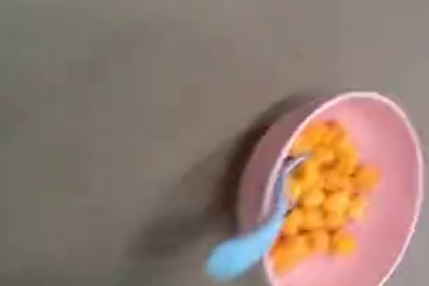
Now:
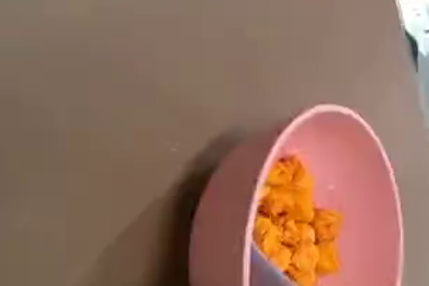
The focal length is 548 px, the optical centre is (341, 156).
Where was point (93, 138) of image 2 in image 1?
[184, 99]
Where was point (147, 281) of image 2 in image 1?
[210, 199]
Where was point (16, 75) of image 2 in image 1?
[137, 55]
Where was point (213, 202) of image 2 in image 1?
[258, 155]
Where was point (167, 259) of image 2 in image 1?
[227, 187]
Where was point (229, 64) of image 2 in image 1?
[299, 45]
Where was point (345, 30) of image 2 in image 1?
[421, 13]
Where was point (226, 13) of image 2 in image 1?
[303, 5]
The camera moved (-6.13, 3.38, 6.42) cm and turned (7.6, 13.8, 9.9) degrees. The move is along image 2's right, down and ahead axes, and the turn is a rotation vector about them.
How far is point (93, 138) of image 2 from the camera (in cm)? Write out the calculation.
In image 1: (184, 99)
Lens distortion: small
With the camera's turn undone = (184, 99) rotated by (-7.6, -13.8, -9.9) degrees = (26, 213)
Disparity in y = 213 − 138 = 75 px
Pixels from centre = 213 − 156 = 57 px
Depth = (focal length × move down − pixels from centre × move ahead) / disparity = (548 × 3.38 − 57 × 6.42) / 75 = (1852.24 − 365.94) / 75 = 1486.3 / 75 = 19.8 cm
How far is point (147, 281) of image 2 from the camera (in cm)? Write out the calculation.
In image 1: (210, 199)
Lens distortion: small
With the camera's turn undone = (210, 199) rotated by (-7.6, -13.8, -9.9) degrees = (72, 318)
Disparity in x = 72 − 147 = -75 px
Pixels from centre = 72 − 341 = -269 px
Depth = (focal length × move right − pixels from centre × move ahead) / disparity = (548 × (-6.13) − (-269) × 6.42) / (-75) = (-3359.24 − (-1726.98)) / (-75) = -1632.26 / (-75) = 21.8 cm
